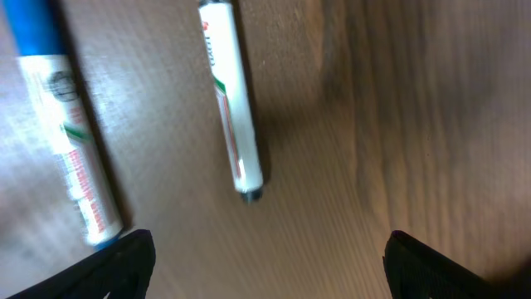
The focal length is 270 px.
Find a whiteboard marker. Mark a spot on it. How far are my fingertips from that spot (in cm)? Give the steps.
Where the fingertips would meet: pixel (265, 245), depth ≈ 9.5 cm
Whiteboard marker: pixel (242, 149), depth ≈ 13.9 cm
Forward = object depth − fingertip depth = 13.9 − 9.5 = 4.4 cm
Right of the fingertips ≈ -1.2 cm
Down from the fingertips ≈ -3.4 cm
Straight-line distance = √(forward² + right² + down²) = √(4.4² + (-1.2)² + (-3.4)²) = 5.7 cm
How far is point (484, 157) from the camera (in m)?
0.189
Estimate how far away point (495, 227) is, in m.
0.212
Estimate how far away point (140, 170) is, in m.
0.147
